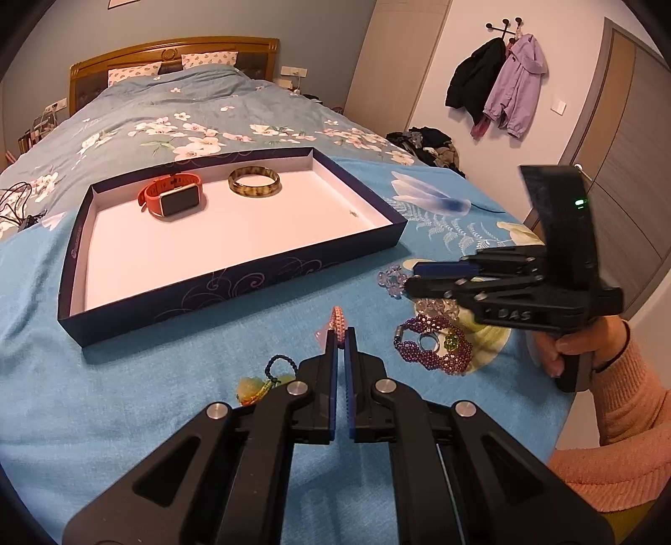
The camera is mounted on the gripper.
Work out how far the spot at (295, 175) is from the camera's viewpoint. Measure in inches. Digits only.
12.6
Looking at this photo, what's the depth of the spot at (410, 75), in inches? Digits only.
62.7
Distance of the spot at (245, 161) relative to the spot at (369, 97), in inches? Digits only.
91.9
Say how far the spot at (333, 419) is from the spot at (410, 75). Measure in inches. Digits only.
90.7
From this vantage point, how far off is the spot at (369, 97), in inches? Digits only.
79.8
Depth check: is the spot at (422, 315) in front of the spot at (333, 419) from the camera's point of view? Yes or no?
no
